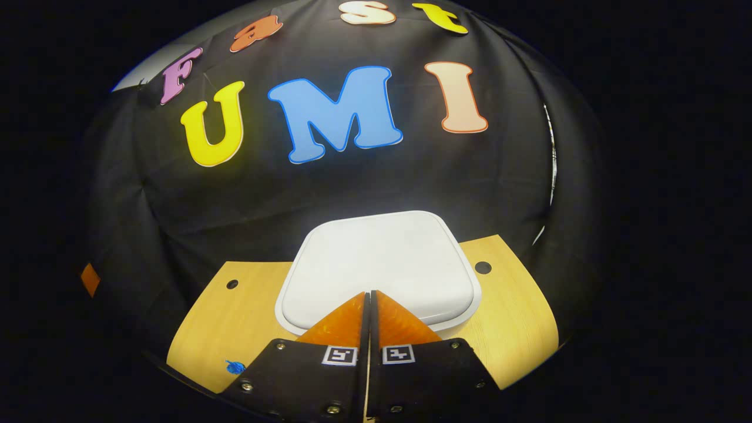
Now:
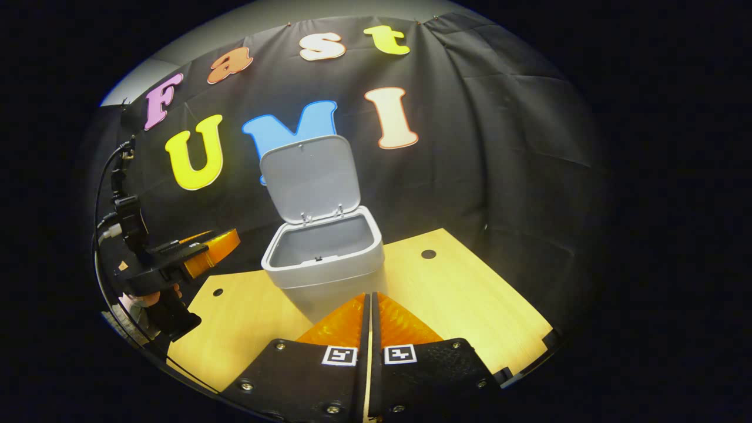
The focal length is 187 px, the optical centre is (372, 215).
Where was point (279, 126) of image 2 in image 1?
[315, 91]
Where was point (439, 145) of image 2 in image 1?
[507, 138]
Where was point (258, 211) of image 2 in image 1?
[285, 194]
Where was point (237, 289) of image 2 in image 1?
[254, 282]
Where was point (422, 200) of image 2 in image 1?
[482, 199]
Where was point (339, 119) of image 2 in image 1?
[393, 90]
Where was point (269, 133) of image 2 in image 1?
[303, 99]
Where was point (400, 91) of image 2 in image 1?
[467, 69]
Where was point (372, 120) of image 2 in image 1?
[433, 96]
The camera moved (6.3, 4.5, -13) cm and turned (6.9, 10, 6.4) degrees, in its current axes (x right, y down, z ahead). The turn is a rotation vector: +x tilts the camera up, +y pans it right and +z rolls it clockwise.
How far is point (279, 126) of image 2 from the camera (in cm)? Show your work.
In image 1: (315, 91)
Lens distortion: too large to triangulate
Depth ≈ 53.3 cm
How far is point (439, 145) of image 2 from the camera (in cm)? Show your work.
In image 1: (507, 138)
Lens distortion: too large to triangulate
Depth ≈ 70.5 cm
